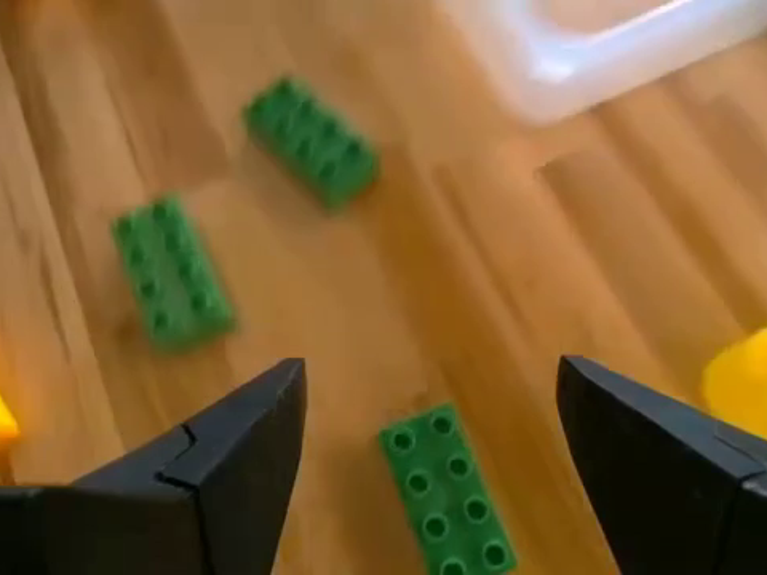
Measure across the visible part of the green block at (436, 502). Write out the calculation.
Physical size: about 3.2 cm
Edges: (406, 514), (485, 483)
Apparent size = sqrt((485 - 406)^2 + (514 - 483)^2) = 85 px
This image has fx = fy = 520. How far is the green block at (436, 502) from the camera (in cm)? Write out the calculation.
Depth = focal length * physical size / apparent size = 520 * 3.2 / 85 = 19.6 cm
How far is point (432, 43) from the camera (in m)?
0.28
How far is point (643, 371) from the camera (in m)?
0.23
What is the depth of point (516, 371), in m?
0.23
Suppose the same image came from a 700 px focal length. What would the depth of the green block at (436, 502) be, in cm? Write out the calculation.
Depth = focal length * physical size / apparent size = 700 * 3.2 / 85 = 26.4 cm
